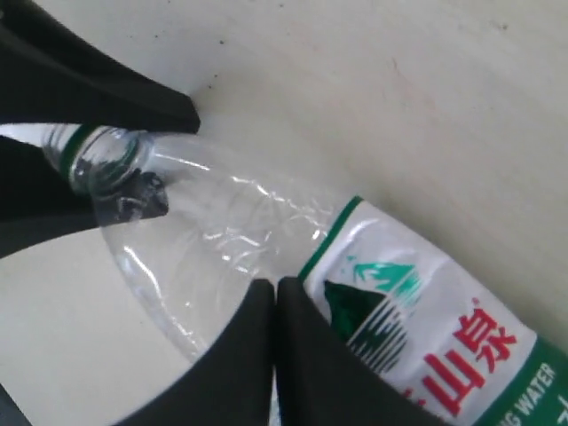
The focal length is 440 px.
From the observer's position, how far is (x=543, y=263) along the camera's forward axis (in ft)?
0.380

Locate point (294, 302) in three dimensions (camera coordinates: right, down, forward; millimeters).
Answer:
(3, 25, 101)

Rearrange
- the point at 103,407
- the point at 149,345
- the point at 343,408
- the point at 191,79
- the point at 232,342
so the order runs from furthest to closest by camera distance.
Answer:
1. the point at 103,407
2. the point at 149,345
3. the point at 191,79
4. the point at 232,342
5. the point at 343,408

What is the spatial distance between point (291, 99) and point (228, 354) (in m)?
0.086

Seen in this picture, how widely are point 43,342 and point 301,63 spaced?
8.23 inches

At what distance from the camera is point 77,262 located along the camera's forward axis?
0.207 meters

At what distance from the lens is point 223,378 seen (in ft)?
0.235

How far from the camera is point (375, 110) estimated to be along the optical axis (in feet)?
0.422

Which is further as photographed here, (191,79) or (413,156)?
(191,79)

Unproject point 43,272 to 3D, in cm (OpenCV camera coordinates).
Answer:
(-12.0, 3.9, 22.2)

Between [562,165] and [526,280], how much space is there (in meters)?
0.032

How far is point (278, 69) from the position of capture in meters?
0.141

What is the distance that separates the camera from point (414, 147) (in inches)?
4.94

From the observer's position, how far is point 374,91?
12.8 cm

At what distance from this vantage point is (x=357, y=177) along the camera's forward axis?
136 millimetres

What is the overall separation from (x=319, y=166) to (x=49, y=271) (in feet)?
0.513

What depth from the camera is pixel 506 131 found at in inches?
4.48

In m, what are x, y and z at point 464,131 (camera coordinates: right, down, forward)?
(0.049, -0.017, 0.118)

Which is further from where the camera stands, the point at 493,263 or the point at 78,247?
the point at 78,247

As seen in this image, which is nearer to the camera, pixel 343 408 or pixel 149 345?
pixel 343 408

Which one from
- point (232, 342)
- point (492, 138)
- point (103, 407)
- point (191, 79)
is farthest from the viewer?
point (103, 407)

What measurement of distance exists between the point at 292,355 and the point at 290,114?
8.2 cm

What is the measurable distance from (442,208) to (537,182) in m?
0.024
